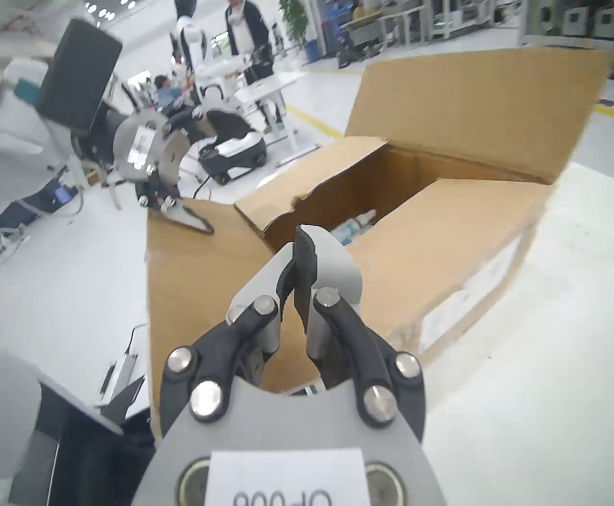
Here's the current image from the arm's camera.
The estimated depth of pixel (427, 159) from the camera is 0.3 m.
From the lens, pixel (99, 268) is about 2.1 m away.
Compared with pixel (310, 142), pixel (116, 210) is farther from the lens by 0.6 m.
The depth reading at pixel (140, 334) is 1.4 m.
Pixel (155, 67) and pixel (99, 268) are 4.1 m apart.
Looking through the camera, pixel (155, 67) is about 4.1 m away.
